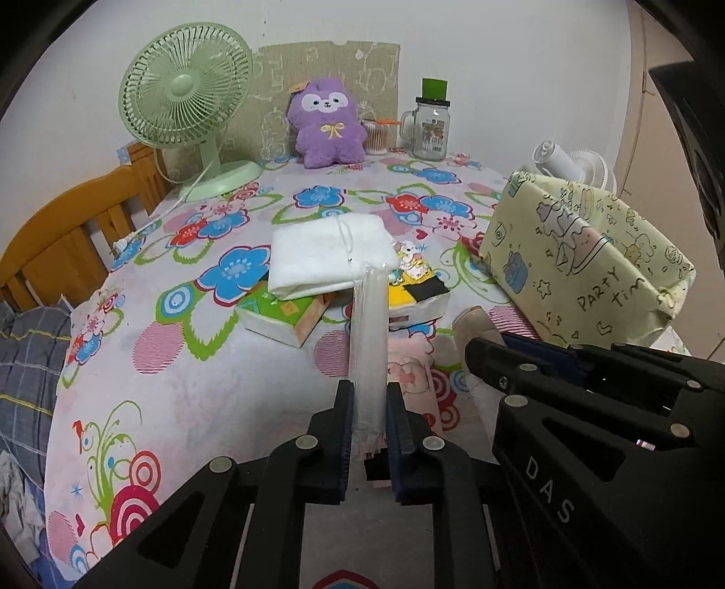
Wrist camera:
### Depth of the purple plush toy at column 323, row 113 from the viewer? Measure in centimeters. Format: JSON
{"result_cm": 42.0}

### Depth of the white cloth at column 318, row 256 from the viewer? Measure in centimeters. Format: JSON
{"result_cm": 18.2}

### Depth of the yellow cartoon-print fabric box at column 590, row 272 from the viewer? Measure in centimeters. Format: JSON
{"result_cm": 13.0}

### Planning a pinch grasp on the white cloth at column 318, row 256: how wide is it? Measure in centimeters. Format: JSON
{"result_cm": 9.0}

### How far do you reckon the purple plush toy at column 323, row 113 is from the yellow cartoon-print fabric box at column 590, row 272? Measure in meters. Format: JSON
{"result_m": 0.509}

